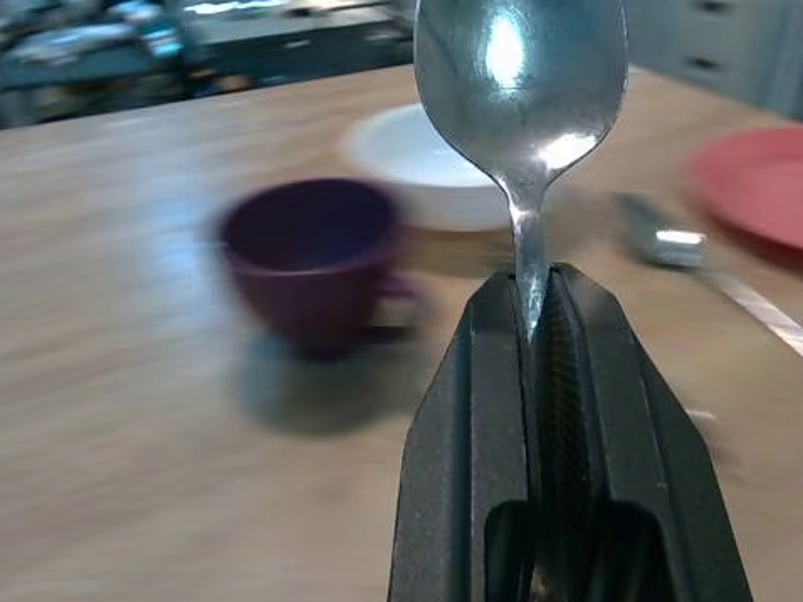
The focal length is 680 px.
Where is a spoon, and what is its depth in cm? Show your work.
Pixel: (518, 51)
Edges: (422, 98), (620, 98)
Size in pixels = 620 - 422 = 198 px
Physical size ≈ 3.6 cm
Distance = focal length * physical size / size in pixels = 680 * 3.6 / 198 = 12.4 cm
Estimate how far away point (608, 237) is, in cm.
38.6
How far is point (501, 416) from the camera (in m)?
0.071
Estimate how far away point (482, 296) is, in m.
0.092
